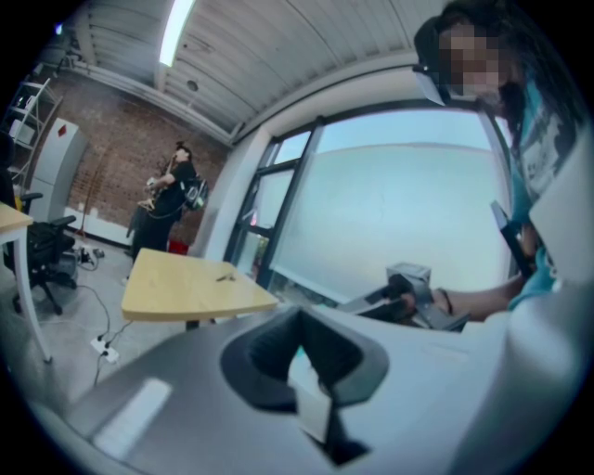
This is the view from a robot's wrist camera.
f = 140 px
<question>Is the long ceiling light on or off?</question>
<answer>Switched on</answer>
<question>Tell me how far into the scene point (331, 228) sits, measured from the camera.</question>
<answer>106 cm.</answer>
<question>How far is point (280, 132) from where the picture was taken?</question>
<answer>Roughly 186 cm.</answer>
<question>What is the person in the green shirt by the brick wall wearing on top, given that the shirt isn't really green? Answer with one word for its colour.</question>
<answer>Black</answer>
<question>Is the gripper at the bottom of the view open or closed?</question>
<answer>The gripper's jaws look open, with a gap between them.</answer>
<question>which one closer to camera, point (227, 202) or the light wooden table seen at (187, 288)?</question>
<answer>The light wooden table seen at (187, 288) is the nearer one.</answer>
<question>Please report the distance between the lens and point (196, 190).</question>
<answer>About 131 cm from the camera.</answer>
